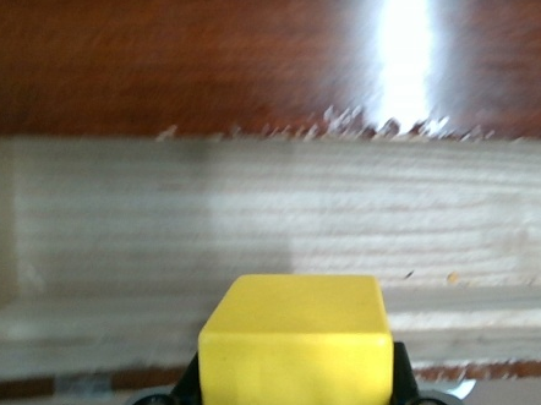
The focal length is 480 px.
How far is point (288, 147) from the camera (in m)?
0.250
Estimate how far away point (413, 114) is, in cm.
16.9
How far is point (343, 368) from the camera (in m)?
0.121
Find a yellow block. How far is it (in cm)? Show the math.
Location: (295, 346)
Endpoints: (201, 381), (391, 381)
Apparent size = 391 - 201 = 190 px
Actual size ≈ 4.9 cm
Distance from the camera = focal length · actual size / apparent size = 480 · 4.9 / 190 = 12.4 cm
